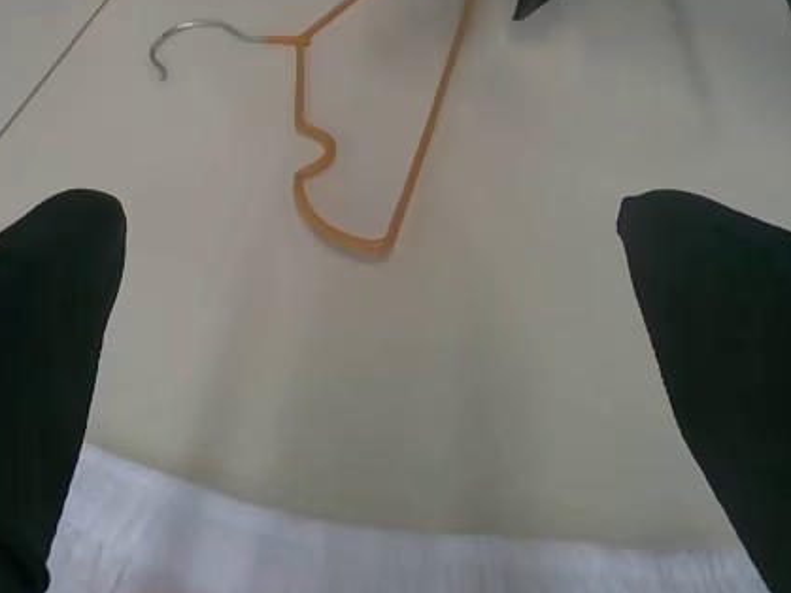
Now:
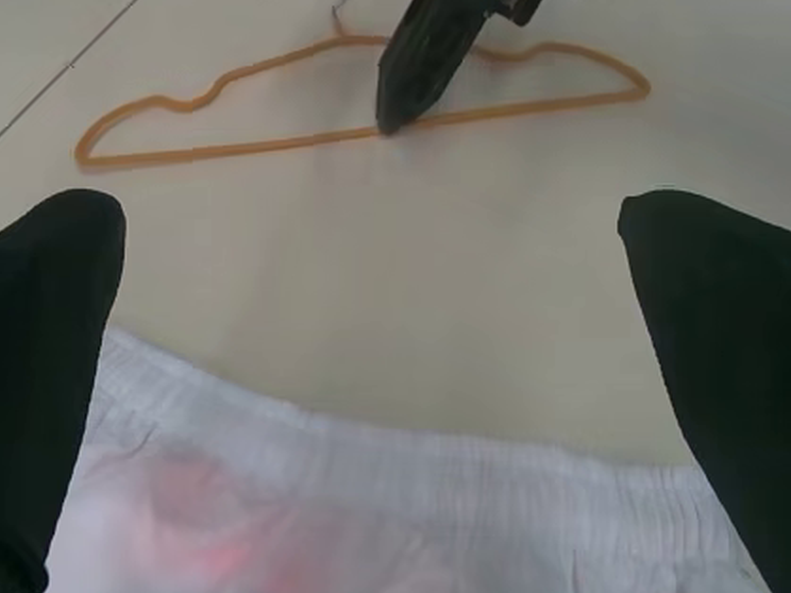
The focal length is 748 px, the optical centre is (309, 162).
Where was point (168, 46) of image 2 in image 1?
[112, 92]
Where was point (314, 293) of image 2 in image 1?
[294, 367]
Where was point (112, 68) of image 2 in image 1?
[53, 124]
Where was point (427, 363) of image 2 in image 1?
[428, 438]
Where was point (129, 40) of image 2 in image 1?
[69, 90]
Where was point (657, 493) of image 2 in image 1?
[709, 583]
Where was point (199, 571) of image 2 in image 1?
out of view
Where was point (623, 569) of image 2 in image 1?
out of view
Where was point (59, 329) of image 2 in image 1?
on the gripper
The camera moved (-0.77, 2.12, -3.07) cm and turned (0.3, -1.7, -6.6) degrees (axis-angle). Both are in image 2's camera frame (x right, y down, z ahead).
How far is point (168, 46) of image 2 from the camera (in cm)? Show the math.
Match in image 1: (112, 92)
Lens distortion: small
Without the rotation = (112, 92) rotated by (-0.3, 1.7, 6.6) degrees = (145, 76)
Disparity in y = 76 - 46 = 30 px
Pixels from centre = 76 - 162 = -86 px
Depth = (focal length · move down - pixels from centre · move ahead) / disparity = (748 · 2.12 - (-86) · (-3.07)) / 30 = (1585.76 - 264.02) / 30 = 1321.74 / 30 = 44.1 cm
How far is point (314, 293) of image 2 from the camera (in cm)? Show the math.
Match in image 1: (294, 367)
Lens distortion: small
Without the rotation = (294, 367) rotated by (-0.3, 1.7, 6.6) degrees = (292, 369)
Disparity in y = 369 - 293 = 76 px
Pixels from centre = 369 - 162 = 207 px
Depth = (focal length · move down - pixels from centre · move ahead) / disparity = (748 · 2.12 - 207 · (-3.07)) / 76 = (1585.76 - (-635.49)) / 76 = 2221.25 / 76 = 29.2 cm
